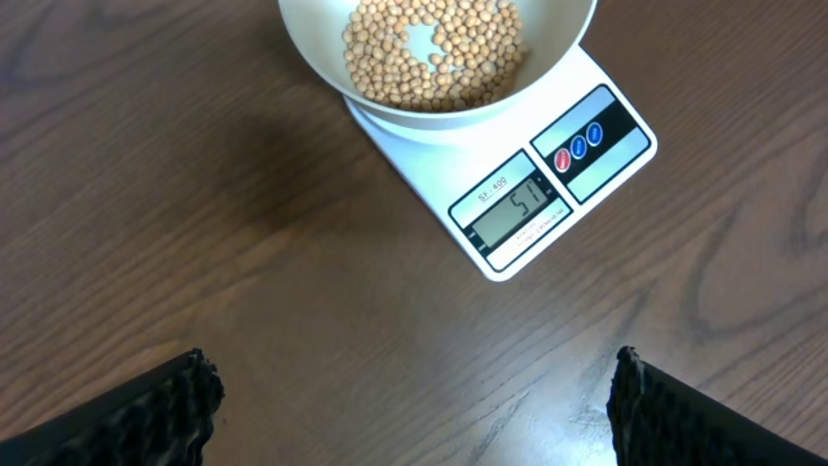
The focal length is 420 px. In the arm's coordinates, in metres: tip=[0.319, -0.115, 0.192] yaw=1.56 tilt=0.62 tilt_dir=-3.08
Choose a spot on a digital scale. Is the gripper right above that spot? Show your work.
Digital scale: pixel (510, 175)
Going straight down, the gripper lands at: (429, 327)
Error right in the image ≈ 0.055 m
Error up in the image ≈ 0.103 m
Image right, in the arm's axes = (cos(yaw), sin(yaw)) = (cos(1.56), sin(1.56)) = (0.011, 1.000)
Image up, in the arm's axes = (-sin(yaw), cos(yaw)) = (-1.000, 0.011)
Move = error right × image right + error up × image up = 0.055 × (0.011, 1.000) + 0.103 × (-1.000, 0.011) = (-0.102, 0.056) m
New position = tip + move = (0.319, -0.115) + (-0.102, 0.056) = (0.217, -0.059) m
Distance to move = √((-0.102)² + 0.056²) = 0.116 m
Lined up (within 0.02 m)? 0.116 ≥ 0.02, so no
